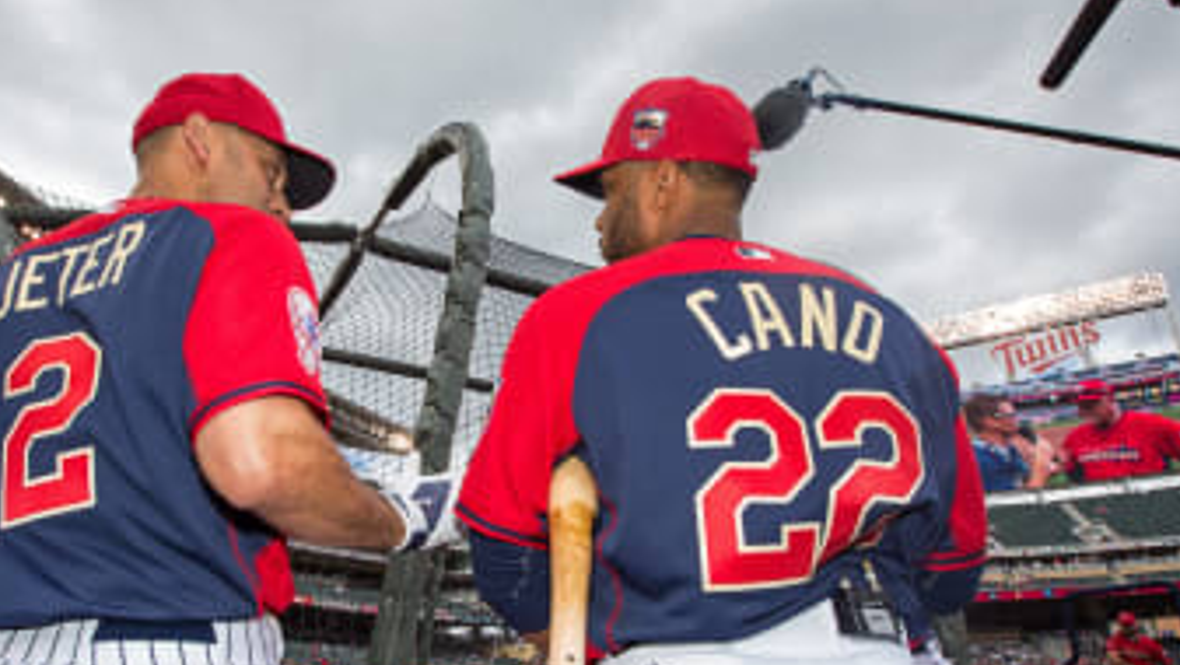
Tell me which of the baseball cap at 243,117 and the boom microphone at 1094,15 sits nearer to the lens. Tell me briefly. Should be the baseball cap.
